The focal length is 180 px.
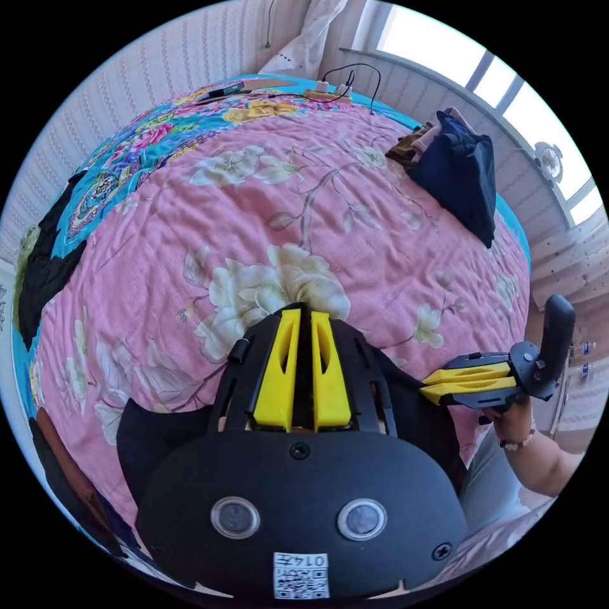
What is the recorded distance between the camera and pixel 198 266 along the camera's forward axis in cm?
16.0

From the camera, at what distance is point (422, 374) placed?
0.162 metres

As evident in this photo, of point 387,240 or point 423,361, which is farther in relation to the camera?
point 387,240

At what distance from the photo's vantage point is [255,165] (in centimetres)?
19.0

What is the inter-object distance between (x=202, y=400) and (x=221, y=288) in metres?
0.110

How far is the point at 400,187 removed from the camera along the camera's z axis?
0.229 m

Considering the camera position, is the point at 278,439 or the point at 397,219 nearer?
the point at 278,439

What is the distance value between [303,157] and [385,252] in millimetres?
184

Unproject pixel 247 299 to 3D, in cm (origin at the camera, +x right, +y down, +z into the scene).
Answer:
(-5.6, -1.1, 16.5)

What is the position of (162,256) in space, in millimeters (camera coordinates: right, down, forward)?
(-161, -61, 156)

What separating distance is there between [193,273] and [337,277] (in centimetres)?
14.8

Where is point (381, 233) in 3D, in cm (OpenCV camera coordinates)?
(9.4, -9.7, 19.9)

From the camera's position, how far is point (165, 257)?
0.513 feet

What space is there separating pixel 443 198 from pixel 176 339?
0.446 m

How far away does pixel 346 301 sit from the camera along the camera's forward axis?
0.174m

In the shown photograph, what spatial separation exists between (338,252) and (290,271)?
5.6cm

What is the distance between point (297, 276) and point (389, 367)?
128mm

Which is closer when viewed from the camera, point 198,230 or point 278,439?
point 278,439

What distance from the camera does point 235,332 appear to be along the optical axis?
0.517ft

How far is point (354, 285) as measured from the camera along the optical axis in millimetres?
179

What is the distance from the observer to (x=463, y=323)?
18.2 cm
